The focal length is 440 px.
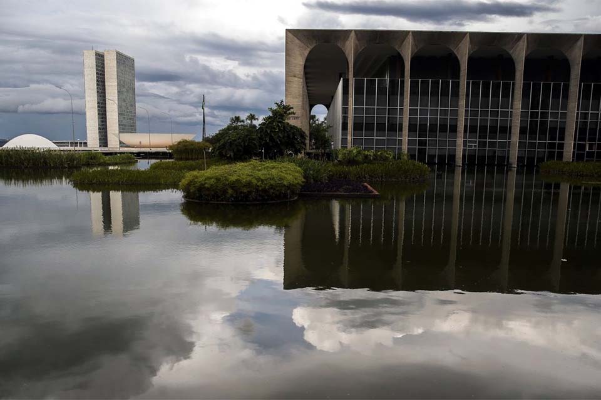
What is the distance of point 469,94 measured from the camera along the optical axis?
138 ft

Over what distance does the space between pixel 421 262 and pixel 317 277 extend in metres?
2.23

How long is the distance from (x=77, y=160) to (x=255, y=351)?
39563mm

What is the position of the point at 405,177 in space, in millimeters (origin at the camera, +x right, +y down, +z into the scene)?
(5851, -1267, 24641)

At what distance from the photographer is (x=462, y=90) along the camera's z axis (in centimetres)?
4034

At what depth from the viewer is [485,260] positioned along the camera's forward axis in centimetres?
870

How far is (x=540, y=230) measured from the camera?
459 inches

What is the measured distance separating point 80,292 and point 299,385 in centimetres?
403

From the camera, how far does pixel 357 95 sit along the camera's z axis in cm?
4100

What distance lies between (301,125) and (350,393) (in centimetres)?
3806

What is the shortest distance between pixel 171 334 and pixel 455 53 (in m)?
40.6

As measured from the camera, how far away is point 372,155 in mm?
26984

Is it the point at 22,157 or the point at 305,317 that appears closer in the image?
the point at 305,317

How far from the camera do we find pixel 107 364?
15.1 feet

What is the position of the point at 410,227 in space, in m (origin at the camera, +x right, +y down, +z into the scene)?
(2.94, 0.74, 11.80)

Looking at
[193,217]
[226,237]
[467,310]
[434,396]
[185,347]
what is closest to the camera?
[434,396]

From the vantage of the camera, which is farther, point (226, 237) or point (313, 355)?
point (226, 237)

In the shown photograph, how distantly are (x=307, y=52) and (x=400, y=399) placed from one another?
3876cm

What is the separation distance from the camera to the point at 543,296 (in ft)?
22.1

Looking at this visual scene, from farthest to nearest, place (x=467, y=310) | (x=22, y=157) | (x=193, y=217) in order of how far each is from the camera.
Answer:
(x=22, y=157), (x=193, y=217), (x=467, y=310)

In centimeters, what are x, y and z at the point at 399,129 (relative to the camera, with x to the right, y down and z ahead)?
(923, -665, 4159)

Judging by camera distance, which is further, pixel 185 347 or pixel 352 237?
pixel 352 237

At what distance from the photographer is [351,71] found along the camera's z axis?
38.7 metres
